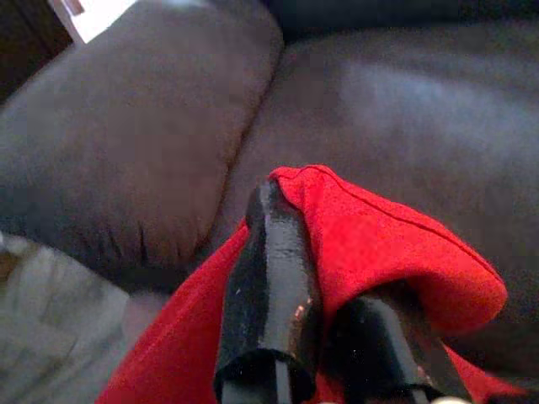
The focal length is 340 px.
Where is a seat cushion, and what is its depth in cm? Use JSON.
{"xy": [120, 139], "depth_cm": 34.8}
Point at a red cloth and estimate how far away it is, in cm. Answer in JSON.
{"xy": [369, 240], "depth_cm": 5.9}
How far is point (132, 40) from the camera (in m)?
0.445
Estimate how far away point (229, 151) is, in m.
0.433
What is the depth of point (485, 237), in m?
0.329
